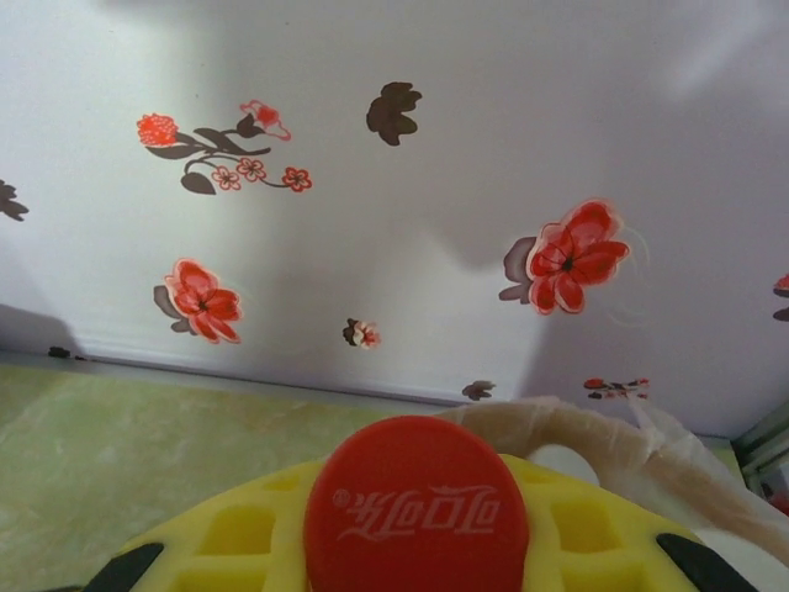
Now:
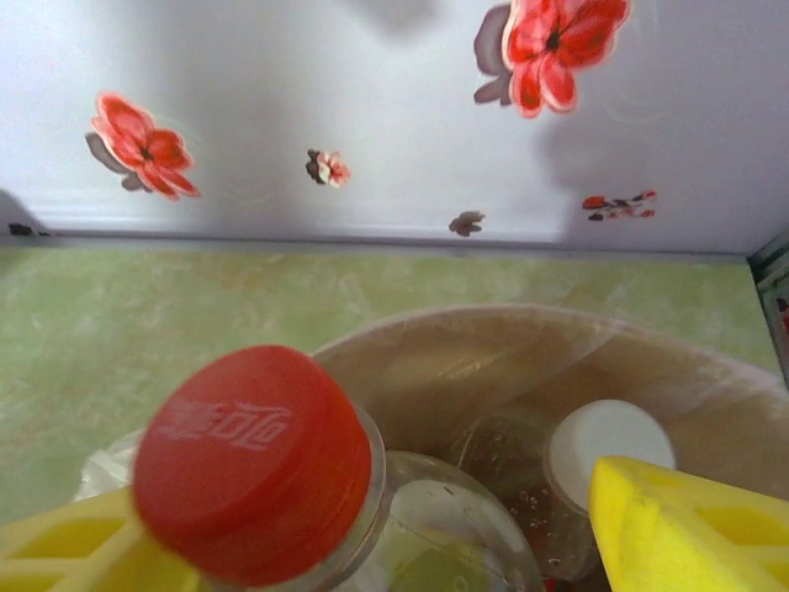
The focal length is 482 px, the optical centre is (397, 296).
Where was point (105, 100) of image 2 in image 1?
[182, 263]
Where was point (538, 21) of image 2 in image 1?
[556, 250]
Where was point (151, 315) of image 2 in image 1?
[173, 451]
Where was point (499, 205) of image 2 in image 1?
[510, 378]
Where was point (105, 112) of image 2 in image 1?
[179, 272]
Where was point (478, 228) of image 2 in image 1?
[488, 395]
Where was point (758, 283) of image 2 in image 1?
[743, 467]
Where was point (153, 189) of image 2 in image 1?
[198, 333]
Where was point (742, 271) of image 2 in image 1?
[728, 454]
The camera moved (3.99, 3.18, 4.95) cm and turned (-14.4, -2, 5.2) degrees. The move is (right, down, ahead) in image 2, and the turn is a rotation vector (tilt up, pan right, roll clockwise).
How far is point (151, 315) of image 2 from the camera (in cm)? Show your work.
Match in image 1: (173, 451)
Lens distortion: small
With the camera's turn undone = (173, 451) rotated by (14.4, 2, -5.2) degrees = (212, 341)
Parallax in x = 212 - 151 = 61 px
Pixels from centre = 212 - 397 = -185 px
Depth = (focal length * move right - pixels from centre * move ahead) / parallax = (482 * 3.99 - (-185) * 4.95) / 61 = (1923.18 - (-915.75)) / 61 = 2838.93 / 61 = 46.5 cm
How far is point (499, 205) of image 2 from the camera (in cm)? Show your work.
Match in image 1: (510, 378)
Lens distortion: small
With the camera's turn undone = (510, 378) rotated by (14.4, 2, -5.2) degrees = (528, 245)
Parallax in y = 245 - 205 = 40 px
Pixels from centre = 245 - 296 = -51 px
Depth = (focal length * move down - pixels from centre * move ahead) / parallax = (482 * 3.18 - (-51) * 4.95) / 40 = (1532.76 - (-252.45)) / 40 = 1785.21 / 40 = 44.6 cm
